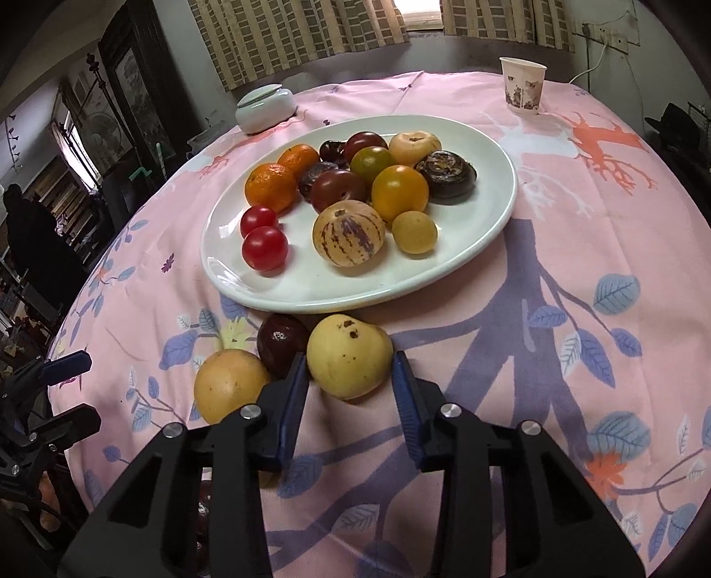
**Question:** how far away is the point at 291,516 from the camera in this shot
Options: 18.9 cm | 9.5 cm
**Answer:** 9.5 cm

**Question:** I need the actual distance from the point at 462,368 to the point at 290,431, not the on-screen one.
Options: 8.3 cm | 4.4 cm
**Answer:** 8.3 cm

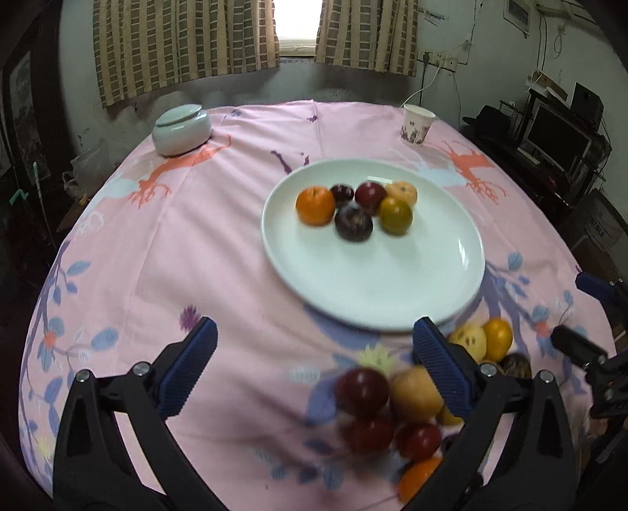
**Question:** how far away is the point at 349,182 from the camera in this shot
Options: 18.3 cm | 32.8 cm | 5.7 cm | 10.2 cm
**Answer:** 32.8 cm

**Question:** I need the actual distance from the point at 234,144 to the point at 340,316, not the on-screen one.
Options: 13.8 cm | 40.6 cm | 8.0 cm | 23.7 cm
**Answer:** 40.6 cm

